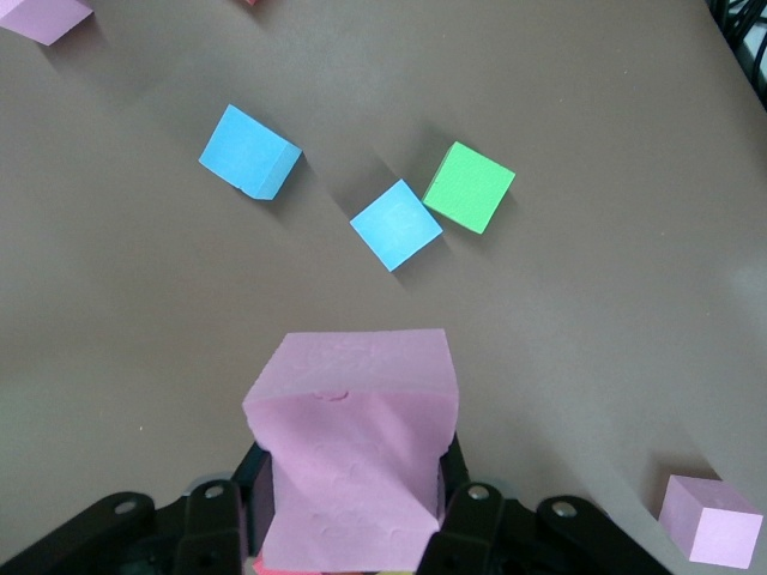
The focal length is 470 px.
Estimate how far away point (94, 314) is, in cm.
50.9
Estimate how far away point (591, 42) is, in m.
0.438
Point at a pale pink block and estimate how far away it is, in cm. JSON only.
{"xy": [352, 412], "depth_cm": 13.1}
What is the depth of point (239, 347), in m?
0.510
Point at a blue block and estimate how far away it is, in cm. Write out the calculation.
Location: (246, 155)
Opposite edges: (213, 133), (284, 179)
Apparent span = sqrt((284 - 213)^2 + (179 - 133)^2) = 85 px
Actual span ≈ 7.6 cm
Depth = focal length * actual span / apparent span = 470 * 7.6 / 85 = 42.0 cm
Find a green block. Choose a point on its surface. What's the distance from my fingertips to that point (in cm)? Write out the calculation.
Where the fingertips would meet: at (358, 467), depth ≈ 16.4 cm
Green block: at (470, 185), depth ≈ 40.7 cm
Ahead = object depth - fingertip depth = 40.7 - 16.4 = 24.3 cm
Right of the fingertips ≈ 8.3 cm
Down from the fingertips ≈ -15.6 cm
Total distance = sqrt(ahead^2 + right^2 + down^2) = sqrt(24.3^2 + 8.3^2 + (-15.6)^2) = 30.0 cm
